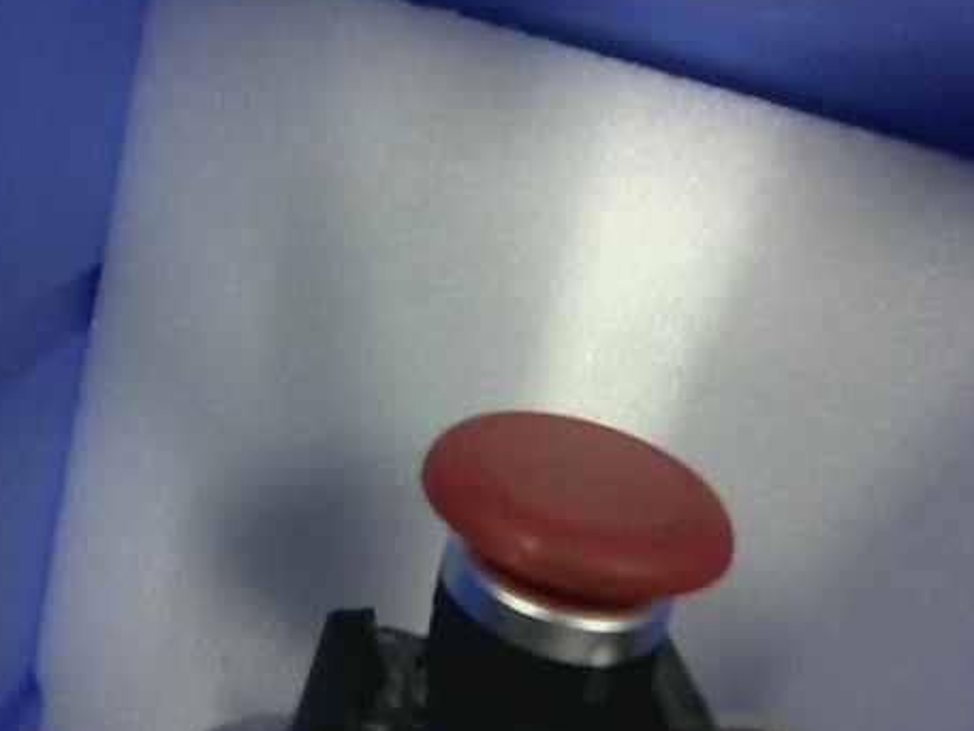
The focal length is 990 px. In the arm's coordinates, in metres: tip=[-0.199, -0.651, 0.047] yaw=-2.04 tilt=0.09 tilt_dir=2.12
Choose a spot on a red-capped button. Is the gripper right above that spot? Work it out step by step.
Red-capped button: pixel (571, 507)
Spot straight below the gripper: (487, 619)
Offset right in the picture ≈ 0.011 m
Offset up in the picture ≈ 0.038 m
Picture right, in the arm's axes = (cos(yaw), sin(yaw)) = (cos(-2.04), sin(-2.04)) = (-0.452, -0.892)
Picture up, in the arm's axes = (-sin(yaw), cos(yaw)) = (0.892, -0.452)
Move = offset right × picture right + offset up × picture up = 0.011 × (-0.452, -0.892) + 0.038 × (0.892, -0.452) = (0.029, -0.027) m
Goal = tip + move = (-0.199, -0.651) + (0.029, -0.027) = (-0.170, -0.678) m
Length of the move = √(0.029² + (-0.027)²) = 0.040 m
Lined up (within 0.02 m)? 0.040 ≥ 0.02, so no
